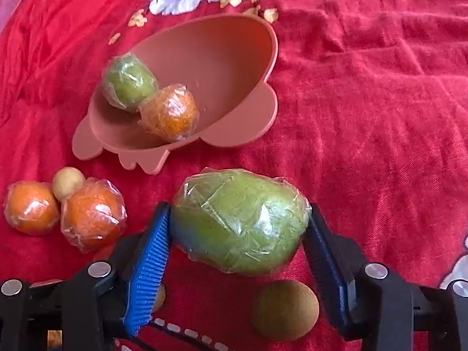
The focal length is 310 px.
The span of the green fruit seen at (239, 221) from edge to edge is 0.045 m.
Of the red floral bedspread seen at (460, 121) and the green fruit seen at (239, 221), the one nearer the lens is the green fruit.
